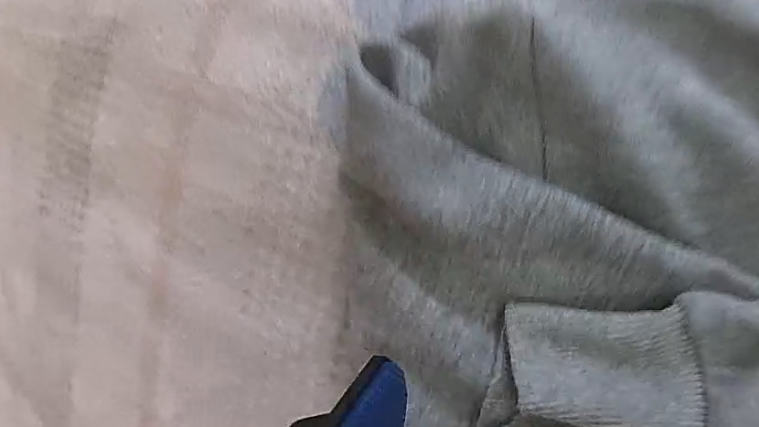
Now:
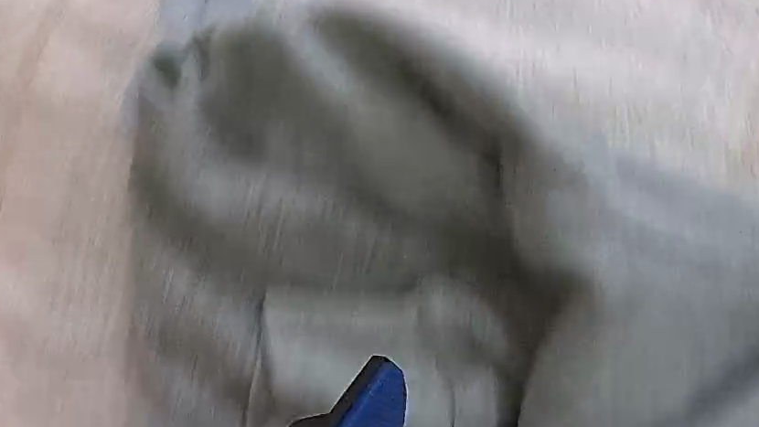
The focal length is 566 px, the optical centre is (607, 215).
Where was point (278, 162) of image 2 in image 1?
[523, 164]
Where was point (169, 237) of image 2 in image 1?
[393, 244]
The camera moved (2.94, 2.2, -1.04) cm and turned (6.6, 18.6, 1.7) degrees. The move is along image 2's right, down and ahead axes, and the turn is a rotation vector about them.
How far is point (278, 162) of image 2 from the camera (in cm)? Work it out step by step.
Match in image 1: (523, 164)
Lens distortion: too large to triangulate
Depth by eye ≈ 15.8 cm
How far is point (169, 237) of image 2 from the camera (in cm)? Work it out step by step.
Match in image 1: (393, 244)
Lens distortion: too large to triangulate
Depth by eye ≈ 14.5 cm
